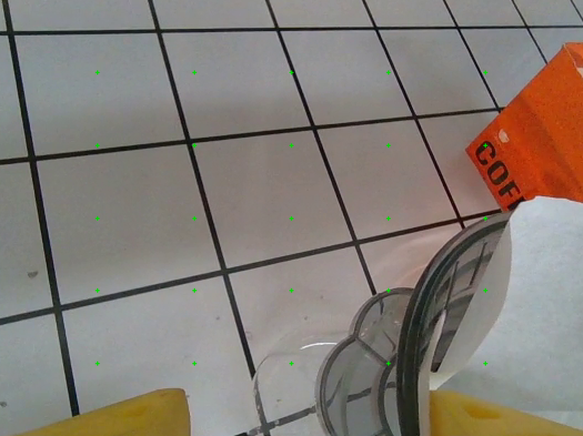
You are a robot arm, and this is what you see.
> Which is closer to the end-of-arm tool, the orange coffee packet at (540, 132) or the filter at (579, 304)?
the filter
